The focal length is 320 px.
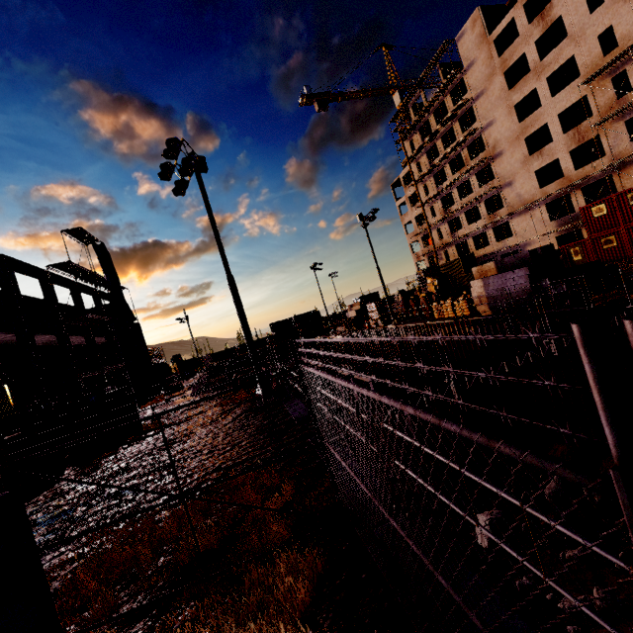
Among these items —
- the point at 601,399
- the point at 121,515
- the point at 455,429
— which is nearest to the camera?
the point at 601,399

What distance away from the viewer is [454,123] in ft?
149

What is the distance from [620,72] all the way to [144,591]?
44.9m

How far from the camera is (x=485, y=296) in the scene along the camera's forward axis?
61.7ft

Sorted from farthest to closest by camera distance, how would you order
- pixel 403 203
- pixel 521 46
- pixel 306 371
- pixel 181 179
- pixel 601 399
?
pixel 403 203, pixel 521 46, pixel 181 179, pixel 306 371, pixel 601 399

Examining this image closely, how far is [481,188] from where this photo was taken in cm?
4434

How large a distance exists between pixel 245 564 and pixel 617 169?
42.4m

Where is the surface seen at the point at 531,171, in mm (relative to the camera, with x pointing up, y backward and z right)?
(17025, -37188, 25276)

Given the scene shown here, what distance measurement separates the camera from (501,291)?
1711 cm

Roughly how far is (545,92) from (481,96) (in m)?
8.81

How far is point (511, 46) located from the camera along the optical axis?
35.2 meters

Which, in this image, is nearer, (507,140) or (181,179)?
(181,179)

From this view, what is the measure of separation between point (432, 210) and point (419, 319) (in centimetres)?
3656

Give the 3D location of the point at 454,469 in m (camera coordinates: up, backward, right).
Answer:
(-7.47, -15.47, 6.74)

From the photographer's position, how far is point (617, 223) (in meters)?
24.3

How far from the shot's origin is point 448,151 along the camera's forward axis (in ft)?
150

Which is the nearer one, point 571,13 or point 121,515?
point 121,515

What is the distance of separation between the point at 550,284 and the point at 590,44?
30850 mm

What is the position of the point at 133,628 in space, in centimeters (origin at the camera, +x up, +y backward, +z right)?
(-376, -382, -221)

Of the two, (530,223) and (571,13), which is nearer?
(571,13)

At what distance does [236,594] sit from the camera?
3848 millimetres

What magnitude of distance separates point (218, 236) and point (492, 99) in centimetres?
4314

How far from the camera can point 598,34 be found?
28188 millimetres
